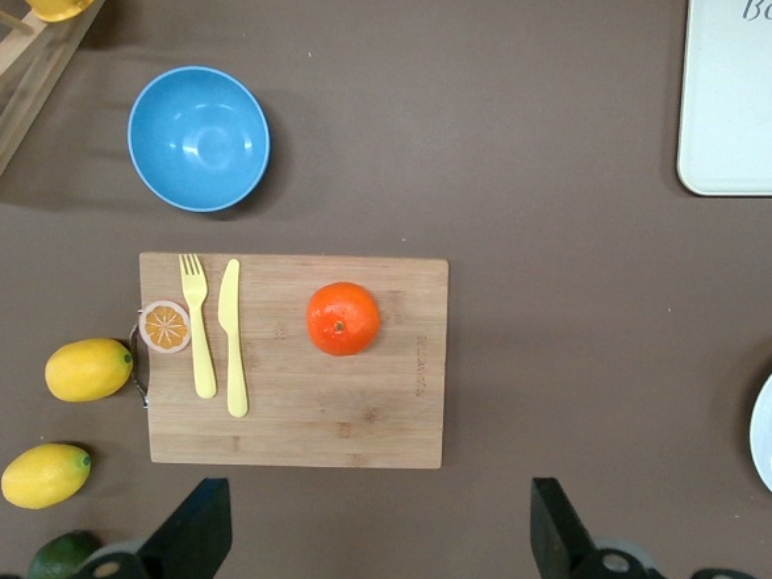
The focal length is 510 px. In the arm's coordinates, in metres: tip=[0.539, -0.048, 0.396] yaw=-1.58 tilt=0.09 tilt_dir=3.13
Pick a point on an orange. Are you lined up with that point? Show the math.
Orange: pixel (345, 320)
Where the gripper would land: (404, 289)
Error right in the picture ≈ -0.058 m
Error up in the picture ≈ -0.021 m
Picture right, in the arm's axes = (cos(yaw), sin(yaw)) = (cos(-1.58), sin(-1.58)) = (-0.009, -1.000)
Picture up, in the arm's axes = (-sin(yaw), cos(yaw)) = (1.000, -0.009)
Move = error right * picture right + error up * picture up = -0.058 * (-0.009, -1.000) + (-0.021) * (1.000, -0.009) = (-0.020, 0.058) m
Target = tip + move = (0.539, -0.048) + (-0.020, 0.058) = (0.519, 0.010) m
Length of the move = sqrt((-0.020)^2 + 0.058^2) = 0.061 m
Lined up (within 0.02 m)? 0.061 >= 0.02, so no
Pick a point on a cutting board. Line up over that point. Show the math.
Cutting board: pixel (367, 408)
Where the gripper would land: (404, 289)
Error right in the picture ≈ -0.045 m
Error up in the picture ≈ -0.133 m
Picture right, in the arm's axes = (cos(yaw), sin(yaw)) = (cos(-1.58), sin(-1.58)) = (-0.009, -1.000)
Picture up, in the arm's axes = (-sin(yaw), cos(yaw)) = (1.000, -0.009)
Move = error right * picture right + error up * picture up = -0.045 * (-0.009, -1.000) + (-0.133) * (1.000, -0.009) = (-0.133, 0.046) m
Target = tip + move = (0.539, -0.048) + (-0.133, 0.046) = (0.406, -0.002) m
Length of the move = sqrt((-0.133)^2 + 0.046^2) = 0.141 m
Lined up already (within 0.02 m)? 0.141 >= 0.02, so no
